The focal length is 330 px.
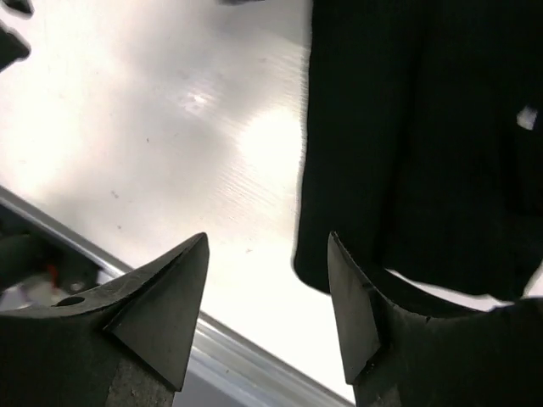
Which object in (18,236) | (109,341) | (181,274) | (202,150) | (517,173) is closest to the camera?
(109,341)

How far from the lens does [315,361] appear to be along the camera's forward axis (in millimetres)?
363

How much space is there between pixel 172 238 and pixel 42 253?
0.645 ft

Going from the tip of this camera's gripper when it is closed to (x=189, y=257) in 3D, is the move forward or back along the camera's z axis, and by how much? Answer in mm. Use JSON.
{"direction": "back", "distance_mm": 31}

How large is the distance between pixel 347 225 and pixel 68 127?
1.038ft

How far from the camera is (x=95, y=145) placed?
0.36m

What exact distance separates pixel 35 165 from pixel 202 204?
23.0 cm

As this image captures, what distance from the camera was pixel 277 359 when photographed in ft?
1.24

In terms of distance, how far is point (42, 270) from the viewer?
1.406 ft

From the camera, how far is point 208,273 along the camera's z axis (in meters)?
0.37

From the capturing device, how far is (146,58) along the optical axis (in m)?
0.30

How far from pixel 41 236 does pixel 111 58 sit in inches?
10.26

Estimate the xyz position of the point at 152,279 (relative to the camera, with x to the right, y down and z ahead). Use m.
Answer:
(-0.035, 0.022, 0.093)

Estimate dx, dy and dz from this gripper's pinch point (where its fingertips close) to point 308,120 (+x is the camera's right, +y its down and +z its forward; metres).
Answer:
(0.030, -0.085, 0.124)

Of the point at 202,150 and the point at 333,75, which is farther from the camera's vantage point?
the point at 202,150

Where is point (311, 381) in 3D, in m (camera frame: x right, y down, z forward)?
(0.038, 0.202, 0.374)

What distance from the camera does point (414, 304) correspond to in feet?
0.24

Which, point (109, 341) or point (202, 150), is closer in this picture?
point (109, 341)

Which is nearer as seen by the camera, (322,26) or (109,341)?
(109,341)

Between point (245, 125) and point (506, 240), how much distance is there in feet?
0.74

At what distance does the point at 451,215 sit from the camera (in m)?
0.26

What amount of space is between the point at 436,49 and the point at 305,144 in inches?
4.61

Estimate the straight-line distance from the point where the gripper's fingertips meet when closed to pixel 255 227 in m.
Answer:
0.18

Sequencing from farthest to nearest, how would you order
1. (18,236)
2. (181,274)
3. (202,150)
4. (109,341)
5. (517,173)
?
(18,236), (202,150), (517,173), (181,274), (109,341)

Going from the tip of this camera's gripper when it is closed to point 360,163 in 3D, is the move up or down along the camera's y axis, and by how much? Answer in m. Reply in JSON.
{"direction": "up", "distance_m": 0.049}

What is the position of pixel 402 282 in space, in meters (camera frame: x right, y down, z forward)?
(0.035, 0.023, 0.093)

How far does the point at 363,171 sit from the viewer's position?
26.6 centimetres
